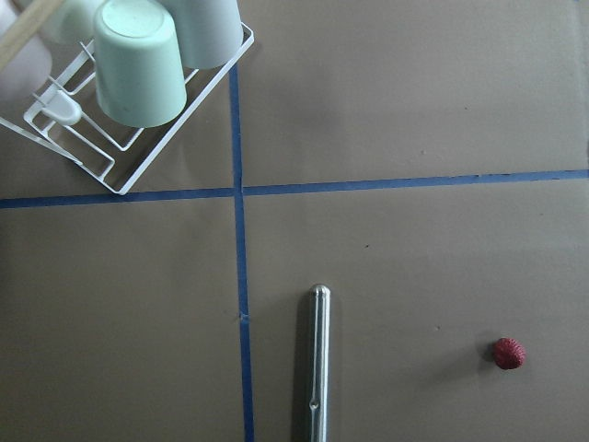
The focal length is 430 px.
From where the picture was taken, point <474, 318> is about 46.0 centimeters away.
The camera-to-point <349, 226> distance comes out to 46.2 centimeters.
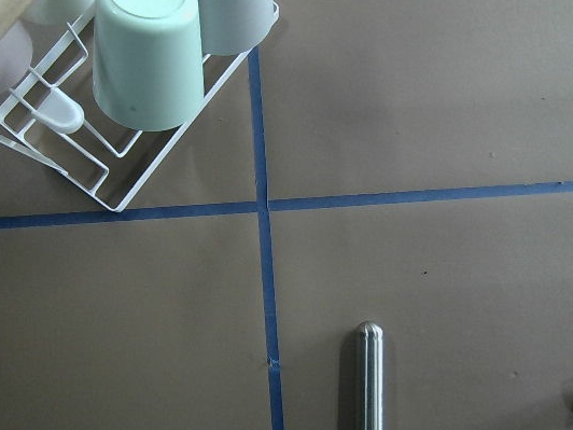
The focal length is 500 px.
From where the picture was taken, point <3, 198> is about 41.8 centimeters away.
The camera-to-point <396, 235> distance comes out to 43.3 centimeters.
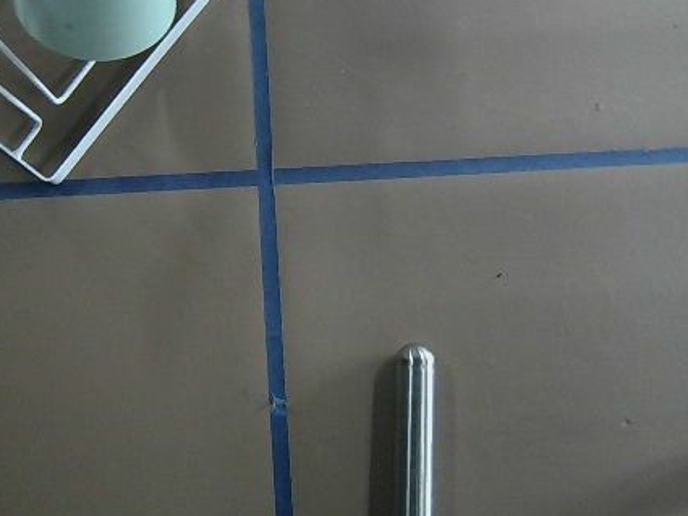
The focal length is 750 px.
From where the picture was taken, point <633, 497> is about 44.8 centimeters away.
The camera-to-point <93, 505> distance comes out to 42.8 centimeters.
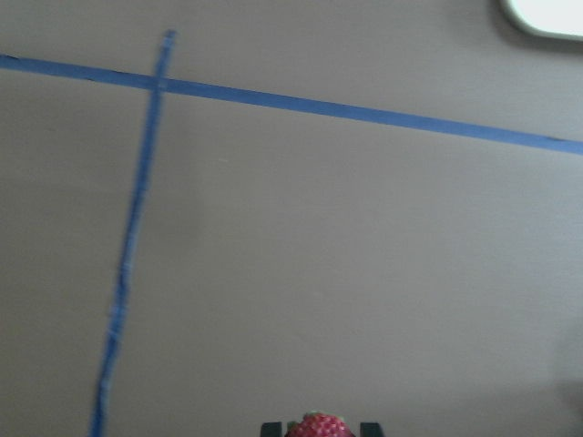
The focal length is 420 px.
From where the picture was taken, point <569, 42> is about 32.7 centimeters away.
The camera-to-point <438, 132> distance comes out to 31.8 centimeters.
